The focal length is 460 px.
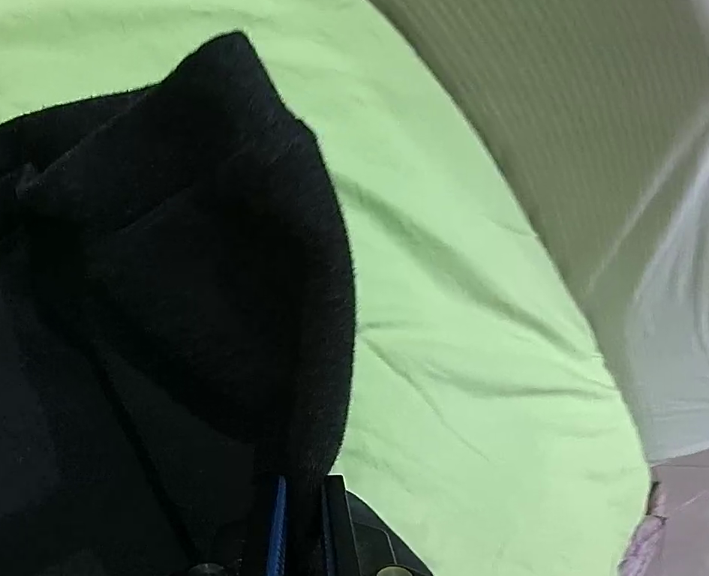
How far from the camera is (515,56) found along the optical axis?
15.28 inches

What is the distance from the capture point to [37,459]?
0.432 feet

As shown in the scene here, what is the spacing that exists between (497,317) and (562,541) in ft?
0.988

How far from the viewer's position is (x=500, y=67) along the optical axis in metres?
0.402

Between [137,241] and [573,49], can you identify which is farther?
[573,49]

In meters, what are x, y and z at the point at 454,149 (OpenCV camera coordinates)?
(0.089, -0.124, 0.391)

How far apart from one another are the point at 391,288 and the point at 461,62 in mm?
266

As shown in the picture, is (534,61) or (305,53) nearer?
(305,53)

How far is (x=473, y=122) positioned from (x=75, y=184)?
0.418m

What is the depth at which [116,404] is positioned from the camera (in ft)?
0.501

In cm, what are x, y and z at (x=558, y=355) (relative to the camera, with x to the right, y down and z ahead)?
(23.9, 7.1, 49.6)

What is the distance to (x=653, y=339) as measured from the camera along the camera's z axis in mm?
599

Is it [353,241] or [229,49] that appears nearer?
[229,49]

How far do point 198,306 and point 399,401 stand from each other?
18.3 centimetres

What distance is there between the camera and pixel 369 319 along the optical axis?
0.919 feet

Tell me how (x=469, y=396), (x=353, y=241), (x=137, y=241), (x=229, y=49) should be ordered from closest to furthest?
(x=229, y=49) < (x=137, y=241) < (x=353, y=241) < (x=469, y=396)

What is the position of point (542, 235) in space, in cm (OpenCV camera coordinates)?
(23.0, -7.1, 53.1)

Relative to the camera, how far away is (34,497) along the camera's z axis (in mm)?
125

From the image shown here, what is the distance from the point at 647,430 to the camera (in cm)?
75.6

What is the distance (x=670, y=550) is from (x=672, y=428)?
1.268 meters

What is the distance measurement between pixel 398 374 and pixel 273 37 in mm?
239

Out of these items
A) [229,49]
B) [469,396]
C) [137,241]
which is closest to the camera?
[229,49]

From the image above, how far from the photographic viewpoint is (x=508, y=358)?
0.414m
